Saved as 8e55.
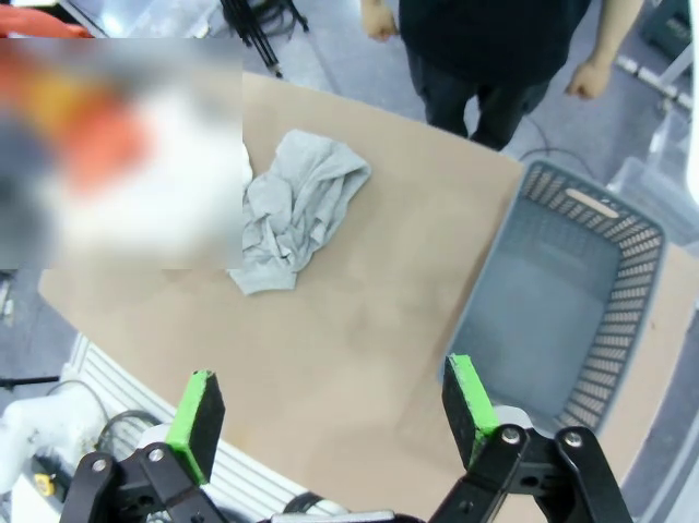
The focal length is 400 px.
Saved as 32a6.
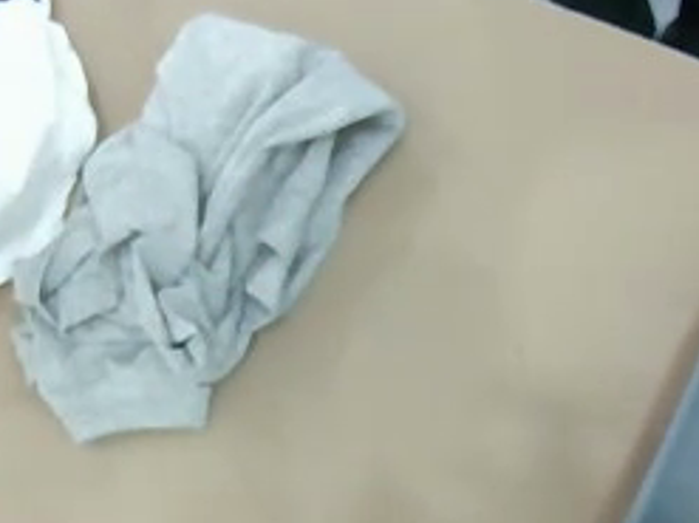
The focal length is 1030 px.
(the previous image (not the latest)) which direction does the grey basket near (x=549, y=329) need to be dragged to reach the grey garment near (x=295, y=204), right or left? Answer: Left.
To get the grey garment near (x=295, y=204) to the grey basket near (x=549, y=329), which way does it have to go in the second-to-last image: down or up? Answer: Down.
